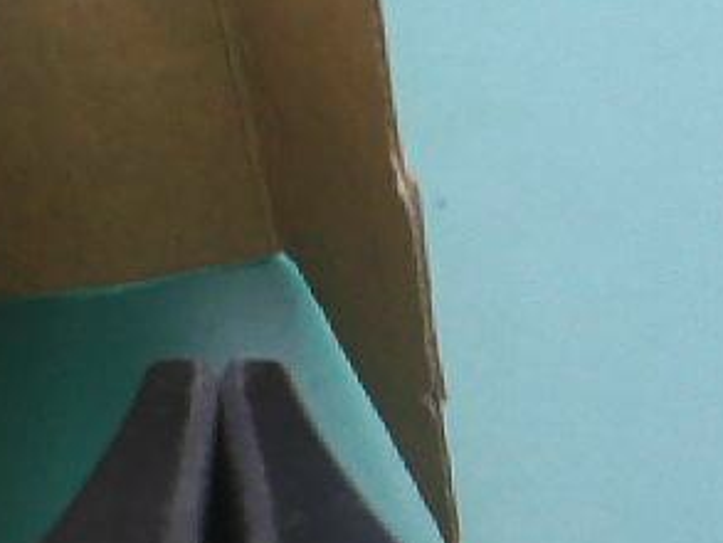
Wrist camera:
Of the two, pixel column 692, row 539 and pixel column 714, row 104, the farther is pixel column 714, row 104.
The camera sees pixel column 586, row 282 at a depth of 0.336 m.
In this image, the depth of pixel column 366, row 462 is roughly 0.320 m.
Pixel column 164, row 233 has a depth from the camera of 0.333 m.
